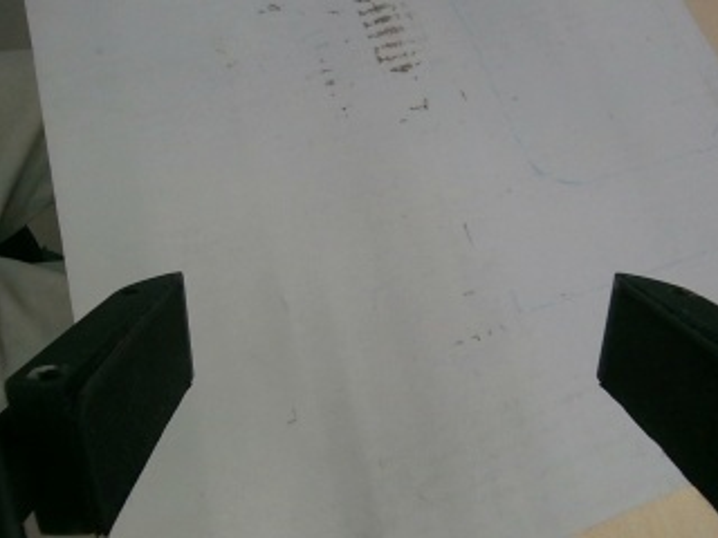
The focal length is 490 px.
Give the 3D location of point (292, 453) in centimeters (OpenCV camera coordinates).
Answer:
(-3.5, 9.8, 25.7)

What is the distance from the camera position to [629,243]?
328 mm

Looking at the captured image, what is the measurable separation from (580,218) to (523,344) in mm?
99

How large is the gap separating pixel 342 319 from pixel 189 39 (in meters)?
0.218

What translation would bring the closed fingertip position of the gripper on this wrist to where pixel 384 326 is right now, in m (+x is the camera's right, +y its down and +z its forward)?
(0.008, 0.025, 0.173)

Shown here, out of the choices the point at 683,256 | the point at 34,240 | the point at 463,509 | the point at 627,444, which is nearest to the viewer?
the point at 463,509

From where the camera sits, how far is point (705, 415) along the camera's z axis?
7.2 centimetres

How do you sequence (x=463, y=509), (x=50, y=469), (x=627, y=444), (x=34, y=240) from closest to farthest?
(x=50, y=469) < (x=463, y=509) < (x=627, y=444) < (x=34, y=240)

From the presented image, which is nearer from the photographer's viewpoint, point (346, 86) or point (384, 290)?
point (384, 290)

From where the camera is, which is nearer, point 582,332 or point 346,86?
point 582,332

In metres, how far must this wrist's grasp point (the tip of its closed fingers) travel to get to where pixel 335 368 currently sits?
0.169

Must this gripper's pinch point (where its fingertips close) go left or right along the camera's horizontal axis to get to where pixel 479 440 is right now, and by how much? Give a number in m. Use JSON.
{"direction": "right", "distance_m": 0.061}

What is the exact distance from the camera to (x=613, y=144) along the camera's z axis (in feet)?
1.156

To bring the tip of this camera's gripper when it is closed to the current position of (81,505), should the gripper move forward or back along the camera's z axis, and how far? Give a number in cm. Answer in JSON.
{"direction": "back", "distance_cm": 5.0}

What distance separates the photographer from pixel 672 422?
7.9 cm

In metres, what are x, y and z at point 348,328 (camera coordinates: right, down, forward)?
(-0.006, 0.034, 0.282)

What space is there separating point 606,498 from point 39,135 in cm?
52.7

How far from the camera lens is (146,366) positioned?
7.7 centimetres

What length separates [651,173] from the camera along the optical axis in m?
0.349

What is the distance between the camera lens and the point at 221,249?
285mm

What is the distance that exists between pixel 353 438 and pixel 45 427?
219 millimetres

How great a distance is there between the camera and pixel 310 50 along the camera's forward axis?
1.113ft

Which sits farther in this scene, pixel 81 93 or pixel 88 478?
pixel 81 93

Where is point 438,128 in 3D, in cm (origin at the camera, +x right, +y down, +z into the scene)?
(5.4, -9.6, 33.4)

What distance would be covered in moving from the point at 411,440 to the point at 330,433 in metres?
0.045

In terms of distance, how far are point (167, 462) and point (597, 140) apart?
0.348 m

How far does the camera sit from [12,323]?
364mm
